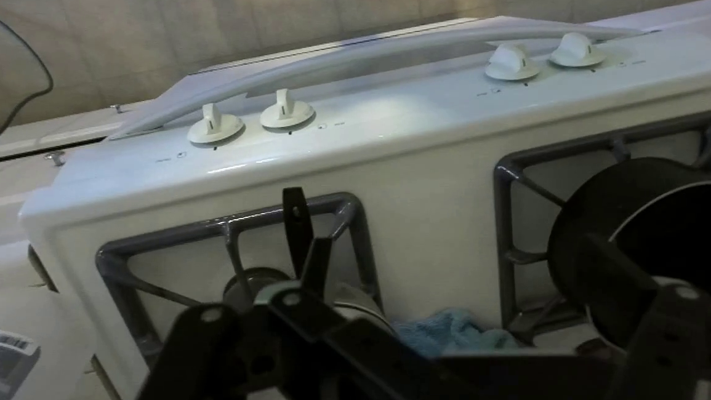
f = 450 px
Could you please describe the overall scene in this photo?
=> The photo looks down at a white gas stove with four white knobs along its front panel and dark grates on top. A dark, round piece of cookware sits on the right, and a blue cloth lies near the bottom centre. Black gripper parts cover much of the lower edge, and a tiled floor is visible at the top.
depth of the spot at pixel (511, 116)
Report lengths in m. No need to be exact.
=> ~0.43 m
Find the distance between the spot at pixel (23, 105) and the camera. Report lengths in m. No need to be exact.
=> ~1.26 m
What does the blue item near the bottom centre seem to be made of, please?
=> Soft fabric
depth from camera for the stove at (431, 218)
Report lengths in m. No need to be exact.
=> ~0.48 m
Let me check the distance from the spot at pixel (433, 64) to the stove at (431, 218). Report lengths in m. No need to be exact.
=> ~0.20 m
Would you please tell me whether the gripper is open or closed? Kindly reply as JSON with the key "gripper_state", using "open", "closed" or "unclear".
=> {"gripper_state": "open"}
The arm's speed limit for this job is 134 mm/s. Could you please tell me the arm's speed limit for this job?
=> 134 mm/s
